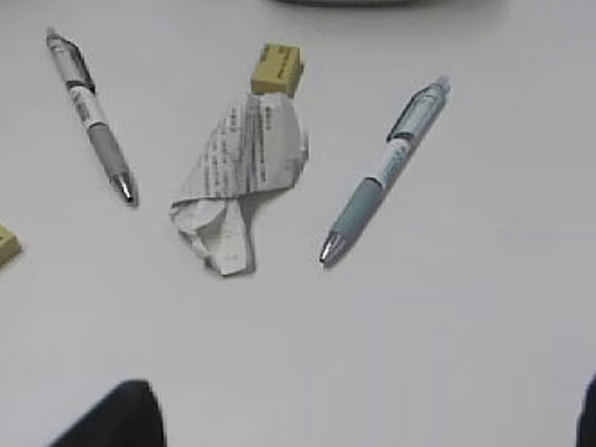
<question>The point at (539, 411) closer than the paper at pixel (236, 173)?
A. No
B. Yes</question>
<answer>B</answer>
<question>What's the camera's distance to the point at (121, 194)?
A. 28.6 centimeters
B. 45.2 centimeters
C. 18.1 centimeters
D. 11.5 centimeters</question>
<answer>B</answer>
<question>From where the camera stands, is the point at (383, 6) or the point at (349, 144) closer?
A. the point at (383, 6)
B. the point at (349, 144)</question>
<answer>B</answer>
